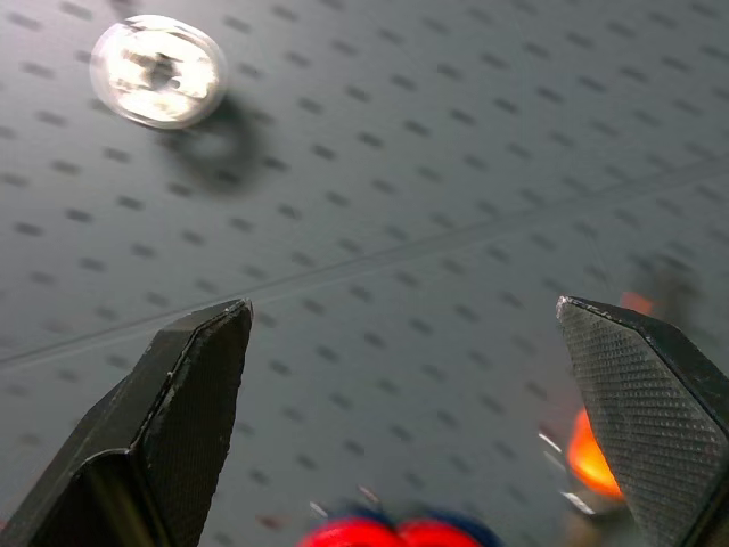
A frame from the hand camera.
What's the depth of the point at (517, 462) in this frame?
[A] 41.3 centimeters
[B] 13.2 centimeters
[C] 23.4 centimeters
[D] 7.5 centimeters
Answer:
[C] 23.4 centimeters
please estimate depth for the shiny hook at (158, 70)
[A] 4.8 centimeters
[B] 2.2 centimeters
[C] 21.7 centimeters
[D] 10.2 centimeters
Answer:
[C] 21.7 centimeters
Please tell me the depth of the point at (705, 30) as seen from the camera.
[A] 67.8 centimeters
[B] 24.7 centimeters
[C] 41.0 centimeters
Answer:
[B] 24.7 centimeters
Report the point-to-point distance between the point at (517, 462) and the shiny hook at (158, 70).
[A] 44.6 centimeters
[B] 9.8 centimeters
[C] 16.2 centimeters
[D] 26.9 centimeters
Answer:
[D] 26.9 centimeters
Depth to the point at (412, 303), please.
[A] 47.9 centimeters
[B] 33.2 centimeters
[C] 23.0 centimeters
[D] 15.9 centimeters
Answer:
[C] 23.0 centimeters
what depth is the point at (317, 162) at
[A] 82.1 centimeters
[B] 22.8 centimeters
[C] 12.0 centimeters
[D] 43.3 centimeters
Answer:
[B] 22.8 centimeters
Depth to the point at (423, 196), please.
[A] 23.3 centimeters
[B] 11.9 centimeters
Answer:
[A] 23.3 centimeters
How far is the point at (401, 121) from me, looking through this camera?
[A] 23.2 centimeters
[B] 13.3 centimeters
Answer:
[A] 23.2 centimeters
